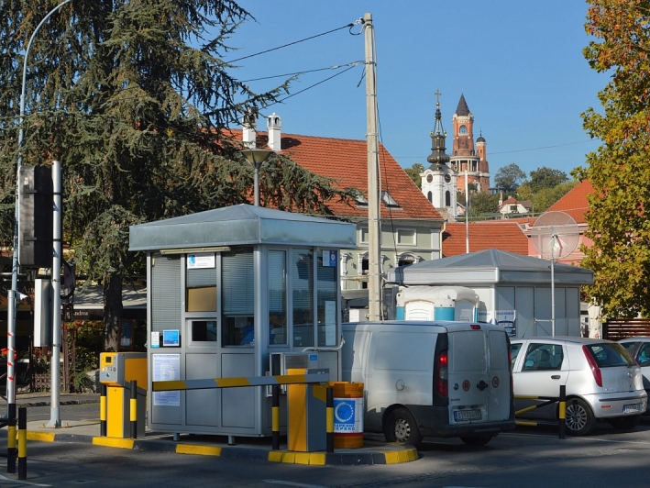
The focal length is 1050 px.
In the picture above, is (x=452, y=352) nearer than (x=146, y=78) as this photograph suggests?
Yes

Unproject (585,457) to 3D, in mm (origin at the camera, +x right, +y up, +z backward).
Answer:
(3384, -2770, -13552)

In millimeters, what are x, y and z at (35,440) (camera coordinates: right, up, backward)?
(-4308, -2925, -15591)

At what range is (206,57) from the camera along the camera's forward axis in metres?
27.0

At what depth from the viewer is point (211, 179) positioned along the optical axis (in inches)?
1060

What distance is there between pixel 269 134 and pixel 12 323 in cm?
5598

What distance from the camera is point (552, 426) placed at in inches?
695

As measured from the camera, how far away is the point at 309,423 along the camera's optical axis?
1286 cm

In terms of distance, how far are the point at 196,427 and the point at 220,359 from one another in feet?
3.29

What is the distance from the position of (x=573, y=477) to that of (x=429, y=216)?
210 ft

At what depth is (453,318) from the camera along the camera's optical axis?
68.8ft

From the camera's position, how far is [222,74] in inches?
1089

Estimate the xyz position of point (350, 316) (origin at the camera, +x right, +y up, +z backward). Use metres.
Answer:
(0.58, -1.64, -23.76)

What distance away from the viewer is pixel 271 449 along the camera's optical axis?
1333 centimetres

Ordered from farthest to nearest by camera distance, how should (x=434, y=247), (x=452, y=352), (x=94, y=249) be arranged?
(x=434, y=247) > (x=94, y=249) > (x=452, y=352)

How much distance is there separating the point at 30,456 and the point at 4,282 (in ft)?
45.2

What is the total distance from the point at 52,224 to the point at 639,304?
18913 mm

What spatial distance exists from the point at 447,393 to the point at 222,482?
364 cm

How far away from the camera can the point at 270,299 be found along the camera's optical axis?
14.1m

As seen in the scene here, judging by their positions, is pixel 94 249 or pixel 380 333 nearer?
pixel 380 333

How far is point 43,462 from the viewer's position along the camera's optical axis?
13.1 meters

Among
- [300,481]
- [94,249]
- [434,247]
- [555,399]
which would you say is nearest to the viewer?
[300,481]

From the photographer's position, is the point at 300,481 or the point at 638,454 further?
the point at 638,454
